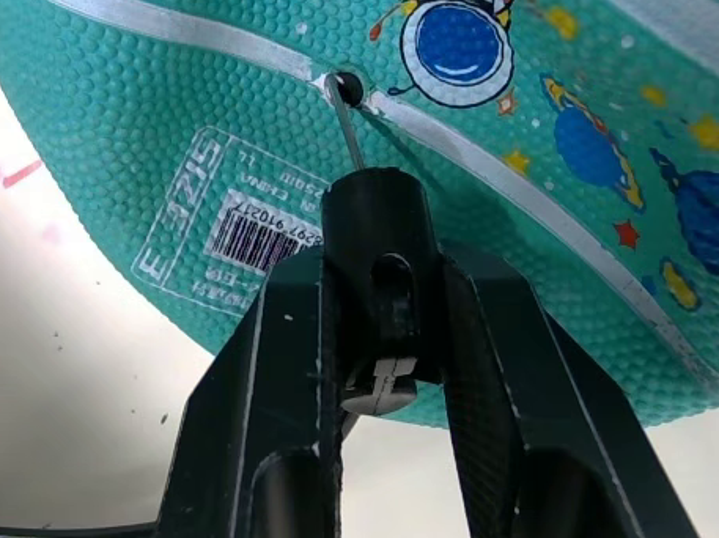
Looking at this photo, what's the depth of pixel (582, 261)?
a: 57 millimeters
b: 17 millimeters
c: 107 millimeters
d: 31 millimeters
c

What's the camera's distance to pixel (354, 225)?
a: 55 millimeters
b: 151 millimeters
c: 91 millimeters
c

What distance is pixel (444, 79) from the camera at?
a: 59 millimeters
b: 109 millimeters
b

